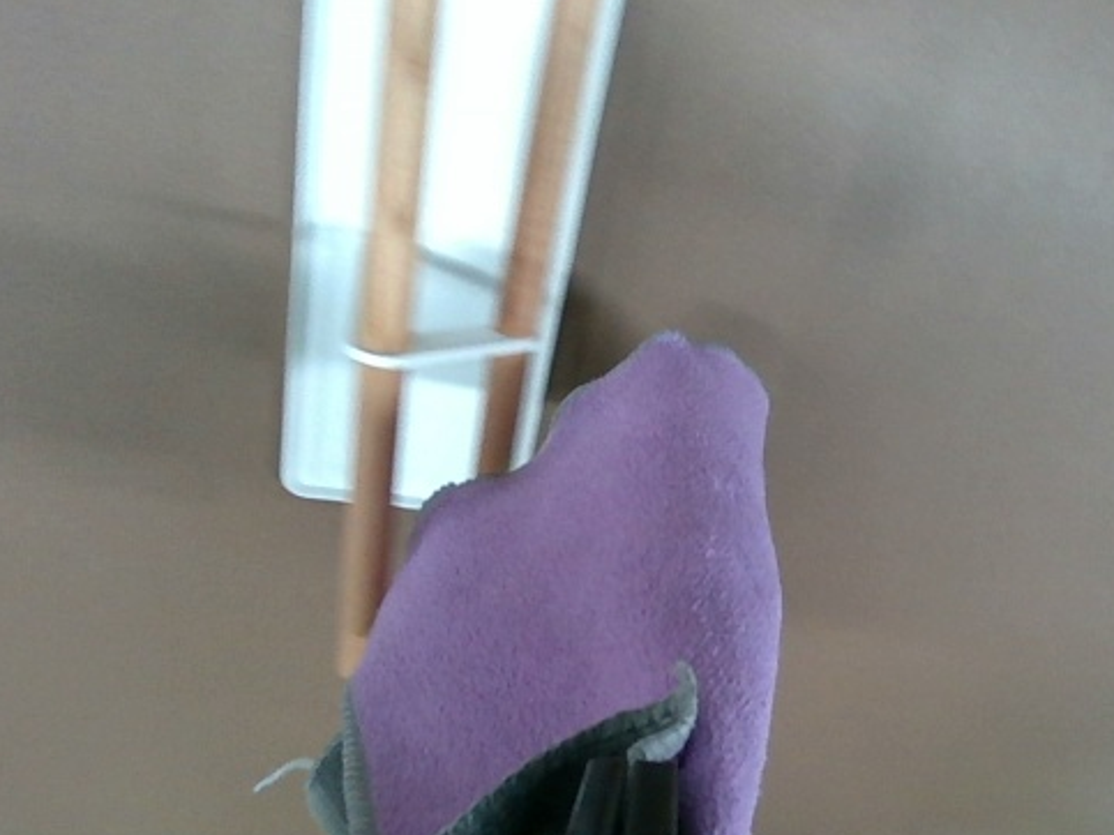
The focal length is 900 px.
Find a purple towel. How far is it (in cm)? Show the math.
Position in the image: (573, 584)
Edge pixels: (381, 610), (778, 610)
Size in the image = 778 - 381 = 397 px
Real size ≈ 9.3 cm
Distance = focal length · real size / size in the image = 900 · 9.3 / 397 = 21.1 cm
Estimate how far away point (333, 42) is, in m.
0.318
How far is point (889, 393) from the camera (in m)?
0.458
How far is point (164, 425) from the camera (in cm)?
37.9
